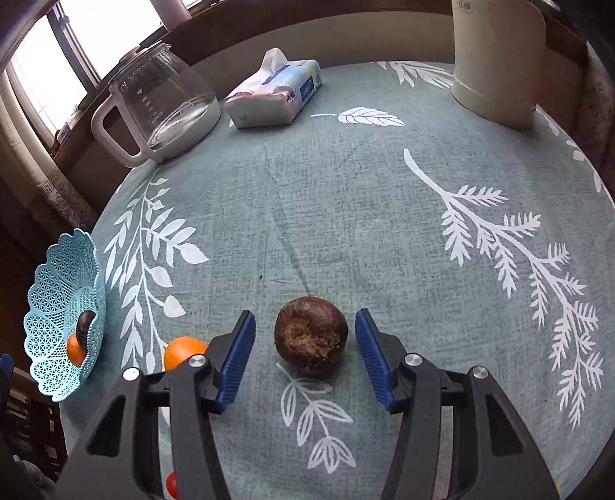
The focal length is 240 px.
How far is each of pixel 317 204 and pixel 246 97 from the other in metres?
0.181

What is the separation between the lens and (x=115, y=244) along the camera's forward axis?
246mm

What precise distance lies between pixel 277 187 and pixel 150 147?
27.2cm

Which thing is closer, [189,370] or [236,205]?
[189,370]

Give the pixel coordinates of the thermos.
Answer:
(500, 62)

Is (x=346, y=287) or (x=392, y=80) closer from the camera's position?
(x=346, y=287)

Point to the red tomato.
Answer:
[172, 485]

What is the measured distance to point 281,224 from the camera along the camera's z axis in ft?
0.588

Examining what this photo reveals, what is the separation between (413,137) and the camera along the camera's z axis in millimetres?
185

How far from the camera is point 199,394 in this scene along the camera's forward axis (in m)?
0.062

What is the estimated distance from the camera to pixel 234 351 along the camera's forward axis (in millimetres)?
87

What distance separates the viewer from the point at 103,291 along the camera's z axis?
0.191m

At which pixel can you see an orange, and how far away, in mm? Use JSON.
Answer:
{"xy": [181, 352], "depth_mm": 117}

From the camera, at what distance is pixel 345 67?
306mm

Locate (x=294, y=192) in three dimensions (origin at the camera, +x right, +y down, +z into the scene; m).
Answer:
(-0.009, -0.050, 0.191)

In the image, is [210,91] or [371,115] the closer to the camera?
[371,115]

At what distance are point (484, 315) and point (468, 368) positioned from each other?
1.28 inches

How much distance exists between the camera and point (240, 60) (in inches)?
14.44

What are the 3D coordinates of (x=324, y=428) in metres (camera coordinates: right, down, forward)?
(0.011, 0.096, 0.105)

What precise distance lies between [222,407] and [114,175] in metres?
0.928
